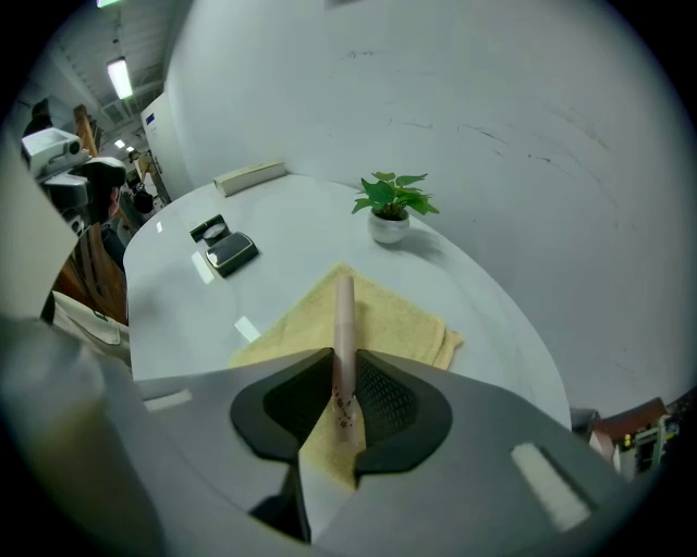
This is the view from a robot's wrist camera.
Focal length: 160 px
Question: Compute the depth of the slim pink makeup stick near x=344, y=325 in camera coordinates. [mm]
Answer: 125 millimeters.

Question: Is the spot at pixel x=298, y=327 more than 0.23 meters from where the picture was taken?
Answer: No.

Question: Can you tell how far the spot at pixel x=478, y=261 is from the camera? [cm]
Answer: 31.7 centimeters.

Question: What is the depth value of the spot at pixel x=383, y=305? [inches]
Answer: 6.6 inches.

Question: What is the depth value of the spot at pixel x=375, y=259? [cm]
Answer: 22.2 centimeters.

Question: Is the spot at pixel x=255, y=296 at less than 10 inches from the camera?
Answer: Yes.

